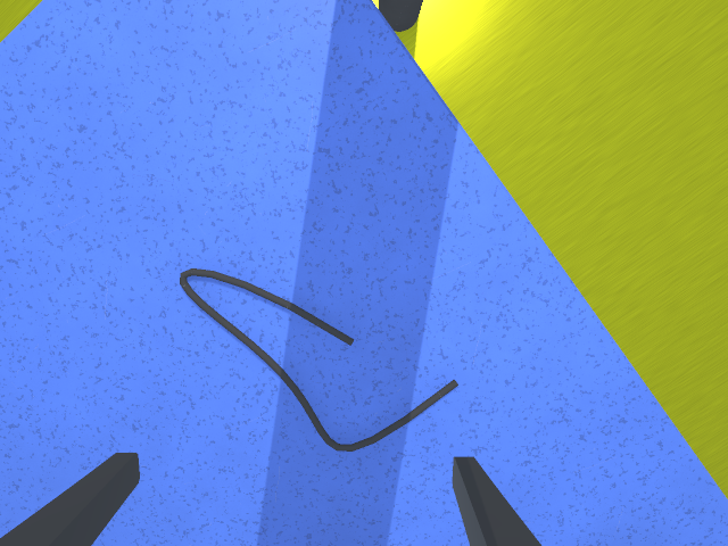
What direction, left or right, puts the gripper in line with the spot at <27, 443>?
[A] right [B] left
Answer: B
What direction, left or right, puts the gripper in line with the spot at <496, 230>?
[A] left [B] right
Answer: B
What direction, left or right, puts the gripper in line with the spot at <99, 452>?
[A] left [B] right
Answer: A
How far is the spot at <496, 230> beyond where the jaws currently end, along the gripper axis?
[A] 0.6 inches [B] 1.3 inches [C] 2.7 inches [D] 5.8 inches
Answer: D
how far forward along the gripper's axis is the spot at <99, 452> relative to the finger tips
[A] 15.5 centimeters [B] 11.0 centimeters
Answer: A
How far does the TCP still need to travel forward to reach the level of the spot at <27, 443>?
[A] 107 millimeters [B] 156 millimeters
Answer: B
